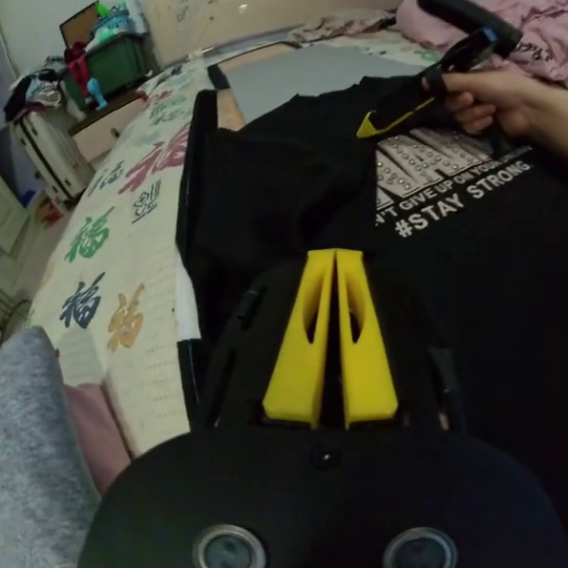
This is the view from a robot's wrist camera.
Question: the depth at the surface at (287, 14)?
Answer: Somewhere near 126.5 centimeters.

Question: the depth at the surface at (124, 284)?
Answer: Somewhere near 31.2 centimeters.

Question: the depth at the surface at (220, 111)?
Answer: Somewhere near 57.5 centimeters.

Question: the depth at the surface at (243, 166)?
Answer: Somewhere near 34.3 centimeters.

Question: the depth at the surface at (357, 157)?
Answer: Somewhere near 29.8 centimeters.

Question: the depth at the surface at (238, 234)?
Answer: Somewhere near 26.8 centimeters.

